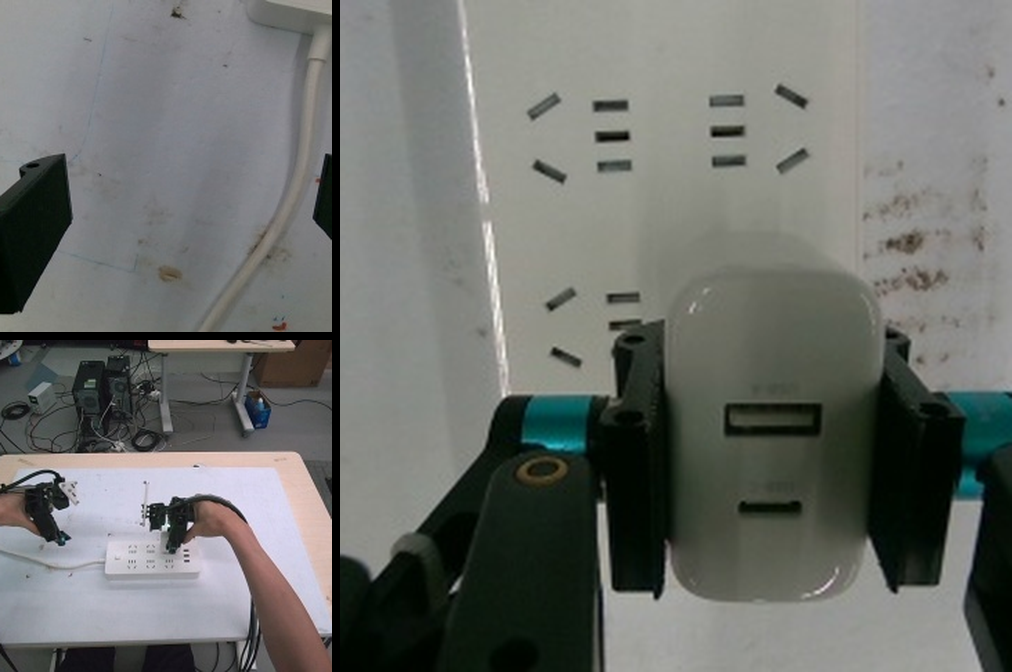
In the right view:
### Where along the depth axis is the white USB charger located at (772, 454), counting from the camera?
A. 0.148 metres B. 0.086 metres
B. 0.086 metres

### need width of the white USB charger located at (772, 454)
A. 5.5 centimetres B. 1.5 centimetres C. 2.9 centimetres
C. 2.9 centimetres

